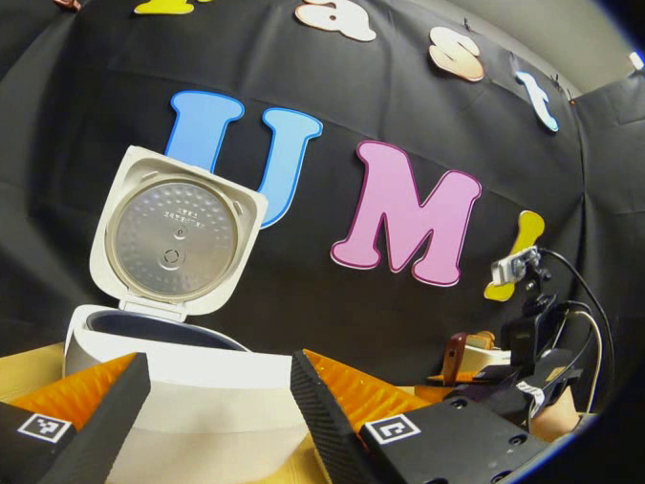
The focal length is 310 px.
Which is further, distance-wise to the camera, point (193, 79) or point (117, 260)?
point (193, 79)

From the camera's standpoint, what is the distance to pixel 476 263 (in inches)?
28.99

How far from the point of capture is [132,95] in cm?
53.0

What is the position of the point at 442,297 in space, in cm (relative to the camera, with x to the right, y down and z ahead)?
(32.0, 16.2, 73.8)

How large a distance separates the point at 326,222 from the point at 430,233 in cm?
25.5

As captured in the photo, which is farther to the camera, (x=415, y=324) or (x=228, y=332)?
(x=415, y=324)

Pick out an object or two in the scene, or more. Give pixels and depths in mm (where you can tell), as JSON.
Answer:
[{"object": "chopstick holder", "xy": [454, 359]}, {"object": "white rice cooker", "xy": [194, 413], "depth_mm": 145}, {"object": "stand", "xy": [523, 341]}]

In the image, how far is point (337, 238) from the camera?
2.130 ft

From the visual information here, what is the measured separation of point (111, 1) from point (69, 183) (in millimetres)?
694

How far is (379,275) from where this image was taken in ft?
2.25

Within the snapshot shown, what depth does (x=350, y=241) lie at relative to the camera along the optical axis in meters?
0.65

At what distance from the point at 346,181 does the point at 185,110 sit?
395mm

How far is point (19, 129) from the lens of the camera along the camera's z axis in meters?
0.40

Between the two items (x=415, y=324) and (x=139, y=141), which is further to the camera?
(x=415, y=324)

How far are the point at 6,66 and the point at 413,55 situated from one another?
110.4 centimetres

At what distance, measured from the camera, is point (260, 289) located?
0.63 metres

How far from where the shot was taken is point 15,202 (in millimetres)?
417

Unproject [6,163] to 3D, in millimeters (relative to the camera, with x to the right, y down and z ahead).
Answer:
(-690, -197, 382)
